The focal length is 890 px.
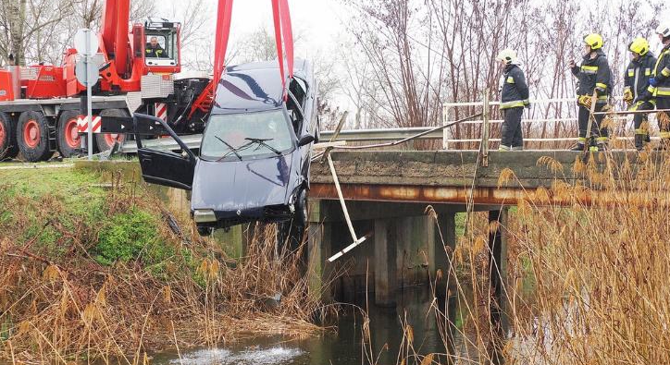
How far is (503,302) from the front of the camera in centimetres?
1601

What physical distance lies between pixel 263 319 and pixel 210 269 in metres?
9.02

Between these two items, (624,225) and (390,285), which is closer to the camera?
(624,225)

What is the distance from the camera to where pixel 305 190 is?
36.8 ft

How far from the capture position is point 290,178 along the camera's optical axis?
10.9 metres

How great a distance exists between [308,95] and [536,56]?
8.00m

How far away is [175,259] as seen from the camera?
1463 centimetres

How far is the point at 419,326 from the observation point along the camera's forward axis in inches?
602

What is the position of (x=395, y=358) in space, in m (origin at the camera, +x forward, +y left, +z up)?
(12.98, -0.89, -2.57)

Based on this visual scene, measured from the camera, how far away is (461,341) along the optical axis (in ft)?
46.2

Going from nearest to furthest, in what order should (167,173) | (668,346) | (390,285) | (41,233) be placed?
(668,346), (167,173), (41,233), (390,285)

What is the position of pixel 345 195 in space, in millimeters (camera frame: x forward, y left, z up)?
(13496, -162, -197)

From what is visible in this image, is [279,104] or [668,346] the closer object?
[668,346]

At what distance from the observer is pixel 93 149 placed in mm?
18831

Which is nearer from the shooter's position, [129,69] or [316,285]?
[316,285]

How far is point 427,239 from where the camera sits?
19861 millimetres

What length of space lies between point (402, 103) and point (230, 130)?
891 cm

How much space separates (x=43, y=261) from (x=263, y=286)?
3.76m

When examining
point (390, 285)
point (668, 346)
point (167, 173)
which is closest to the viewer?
point (668, 346)

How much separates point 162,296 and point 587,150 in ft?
23.9

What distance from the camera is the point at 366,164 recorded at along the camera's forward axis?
13103 mm

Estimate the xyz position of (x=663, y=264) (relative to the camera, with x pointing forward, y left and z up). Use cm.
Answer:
(533, -196, -49)

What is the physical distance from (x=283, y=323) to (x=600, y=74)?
20.4ft
